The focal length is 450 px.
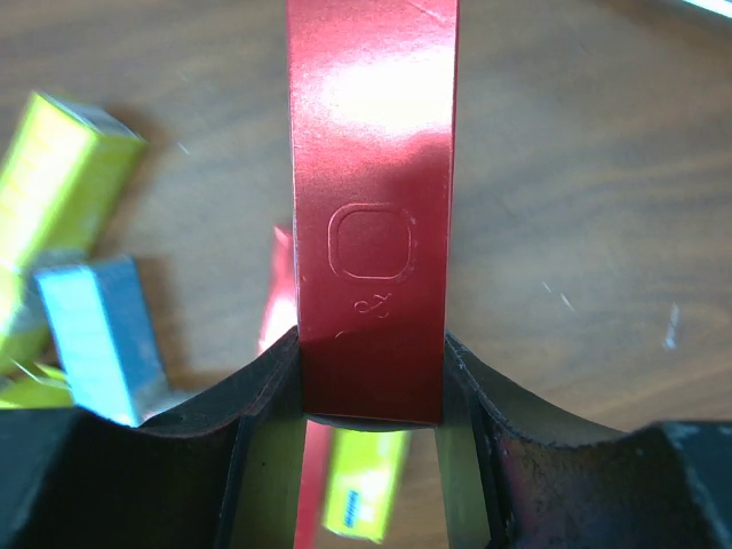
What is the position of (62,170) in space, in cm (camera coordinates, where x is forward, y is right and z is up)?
(21.5, -15.1, 5.4)

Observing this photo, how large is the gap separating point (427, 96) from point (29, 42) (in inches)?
10.13

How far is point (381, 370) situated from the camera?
0.395ft

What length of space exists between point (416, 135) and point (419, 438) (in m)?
0.213

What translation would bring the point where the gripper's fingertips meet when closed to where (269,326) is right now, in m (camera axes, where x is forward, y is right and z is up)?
(0.117, -0.061, -0.009)

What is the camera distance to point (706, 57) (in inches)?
8.45

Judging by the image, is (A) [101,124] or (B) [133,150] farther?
(B) [133,150]

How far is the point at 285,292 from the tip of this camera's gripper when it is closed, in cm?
12.2

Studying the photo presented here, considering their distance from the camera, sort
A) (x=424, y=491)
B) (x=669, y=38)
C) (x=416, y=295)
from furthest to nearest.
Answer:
(x=424, y=491) → (x=669, y=38) → (x=416, y=295)

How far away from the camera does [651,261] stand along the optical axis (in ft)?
0.783

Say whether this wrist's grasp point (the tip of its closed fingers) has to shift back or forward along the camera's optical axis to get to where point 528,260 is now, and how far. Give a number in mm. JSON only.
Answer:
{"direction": "forward", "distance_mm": 95}

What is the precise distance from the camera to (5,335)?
24.2 cm

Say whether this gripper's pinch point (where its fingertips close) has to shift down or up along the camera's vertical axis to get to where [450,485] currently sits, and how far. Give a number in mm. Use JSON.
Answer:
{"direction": "down", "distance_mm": 36}

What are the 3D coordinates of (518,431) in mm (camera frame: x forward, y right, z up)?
(64, 21, -22)

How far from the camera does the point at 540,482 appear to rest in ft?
0.180

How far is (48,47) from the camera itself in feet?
0.793

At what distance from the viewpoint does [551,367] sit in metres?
0.257

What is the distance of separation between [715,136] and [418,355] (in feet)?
0.691

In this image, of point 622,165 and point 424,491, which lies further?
point 424,491

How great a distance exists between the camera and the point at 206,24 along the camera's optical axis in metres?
0.232

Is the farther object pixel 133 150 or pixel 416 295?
pixel 133 150

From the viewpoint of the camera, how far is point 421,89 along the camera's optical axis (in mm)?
105

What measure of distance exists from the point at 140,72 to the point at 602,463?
0.914 ft

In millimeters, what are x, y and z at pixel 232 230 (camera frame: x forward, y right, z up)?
(256, -81, 29)

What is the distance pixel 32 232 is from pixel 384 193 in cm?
20.7

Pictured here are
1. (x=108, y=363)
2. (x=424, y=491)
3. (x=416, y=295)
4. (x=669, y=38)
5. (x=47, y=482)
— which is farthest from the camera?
(x=424, y=491)

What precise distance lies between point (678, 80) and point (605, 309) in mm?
120
